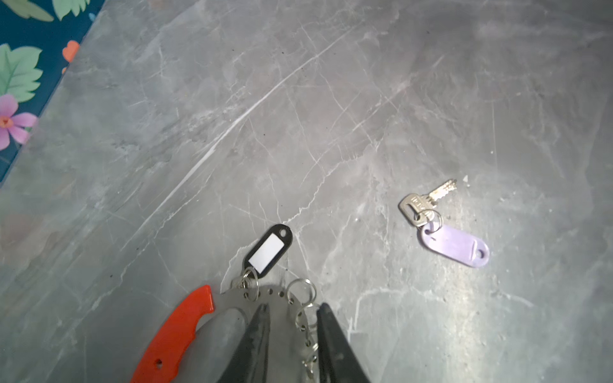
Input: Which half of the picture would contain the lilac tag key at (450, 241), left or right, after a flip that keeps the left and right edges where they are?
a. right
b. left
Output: a
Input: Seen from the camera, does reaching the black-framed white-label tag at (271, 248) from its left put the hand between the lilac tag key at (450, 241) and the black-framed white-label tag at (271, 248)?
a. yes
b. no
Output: b
